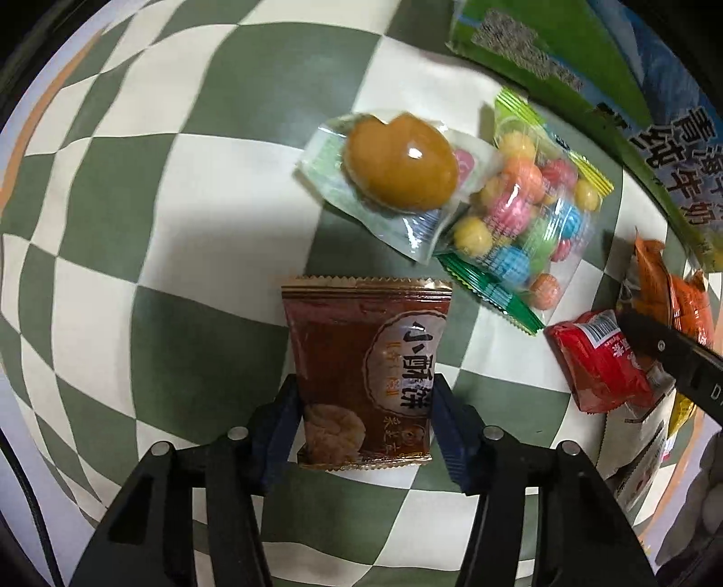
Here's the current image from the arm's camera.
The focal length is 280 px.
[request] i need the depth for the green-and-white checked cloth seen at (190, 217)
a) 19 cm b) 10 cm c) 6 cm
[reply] b)
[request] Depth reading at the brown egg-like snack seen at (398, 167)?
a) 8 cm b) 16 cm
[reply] a)
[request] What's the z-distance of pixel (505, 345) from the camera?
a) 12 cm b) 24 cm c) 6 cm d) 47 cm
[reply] a)
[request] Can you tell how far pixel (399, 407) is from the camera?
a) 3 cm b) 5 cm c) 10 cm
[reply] c)
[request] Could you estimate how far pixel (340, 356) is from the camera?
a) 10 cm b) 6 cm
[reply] a)
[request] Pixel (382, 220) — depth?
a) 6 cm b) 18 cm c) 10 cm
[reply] c)
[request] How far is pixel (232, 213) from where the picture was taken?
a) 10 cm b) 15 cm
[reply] a)
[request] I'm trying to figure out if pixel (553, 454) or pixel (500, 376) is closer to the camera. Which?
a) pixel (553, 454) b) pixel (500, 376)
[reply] a)
